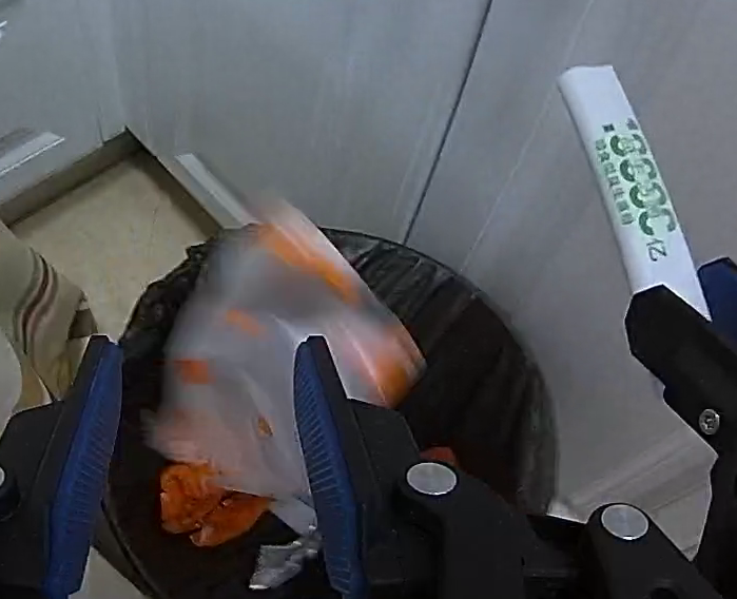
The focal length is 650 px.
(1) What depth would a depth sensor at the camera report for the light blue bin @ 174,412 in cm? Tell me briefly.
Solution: This photo doesn't show any light blue bin.
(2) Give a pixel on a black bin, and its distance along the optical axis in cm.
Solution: 483,360, 43.0 cm
